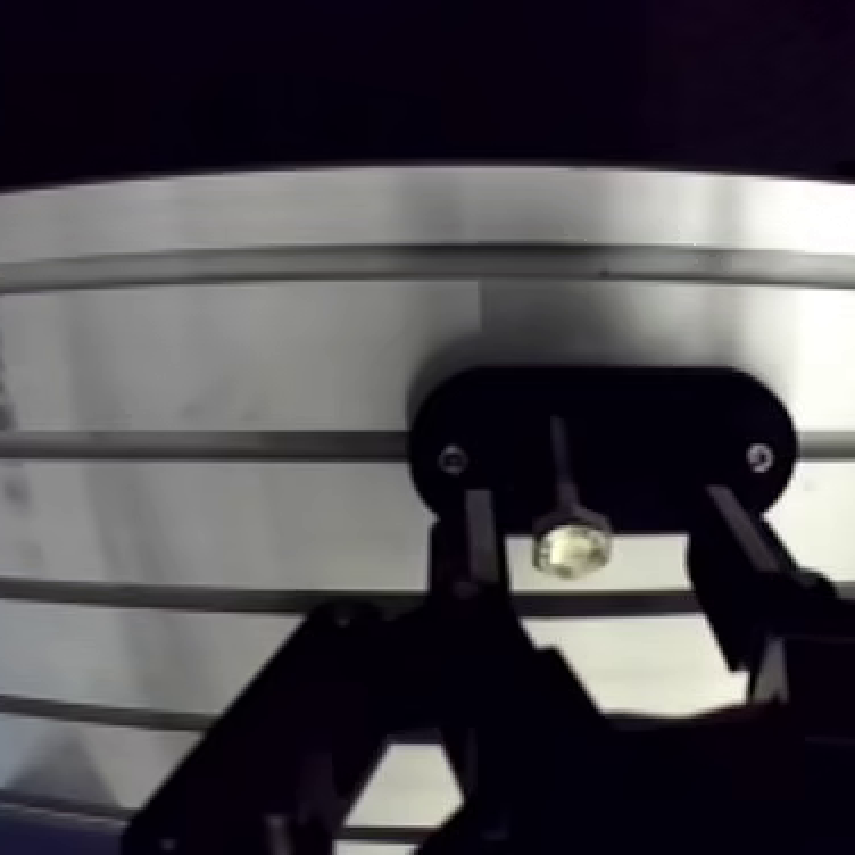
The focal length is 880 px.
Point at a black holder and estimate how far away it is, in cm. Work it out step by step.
Position in the image: (681, 417)
Edge pixels: (408, 450), (799, 450)
Apparent size = 799 - 408 = 391 px
True size: about 10.5 cm
Distance from the camera = focal length * true size / apparent size = 880 * 10.5 / 391 = 23.6 cm
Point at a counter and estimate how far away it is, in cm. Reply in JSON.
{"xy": [169, 342], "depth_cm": 22.6}
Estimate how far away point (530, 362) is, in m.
0.23
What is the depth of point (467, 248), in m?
0.22
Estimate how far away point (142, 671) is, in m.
0.27
